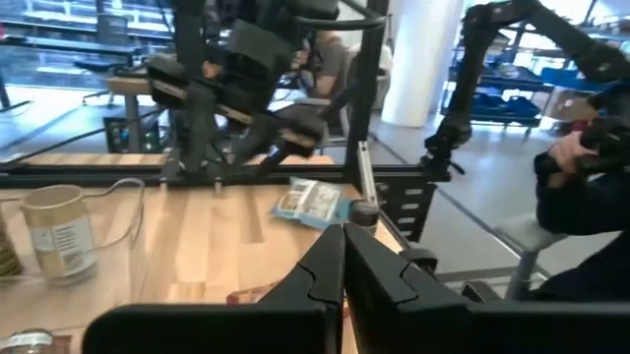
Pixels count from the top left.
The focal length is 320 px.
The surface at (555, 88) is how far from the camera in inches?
168.2 inches
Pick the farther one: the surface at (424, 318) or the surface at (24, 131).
the surface at (24, 131)
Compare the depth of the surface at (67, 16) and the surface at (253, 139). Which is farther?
the surface at (67, 16)
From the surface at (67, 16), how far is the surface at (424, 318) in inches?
180.7 inches
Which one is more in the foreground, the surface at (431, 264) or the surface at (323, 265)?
the surface at (323, 265)
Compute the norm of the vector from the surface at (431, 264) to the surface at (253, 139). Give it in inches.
14.6 inches
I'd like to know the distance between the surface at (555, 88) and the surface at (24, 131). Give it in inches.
246.8 inches
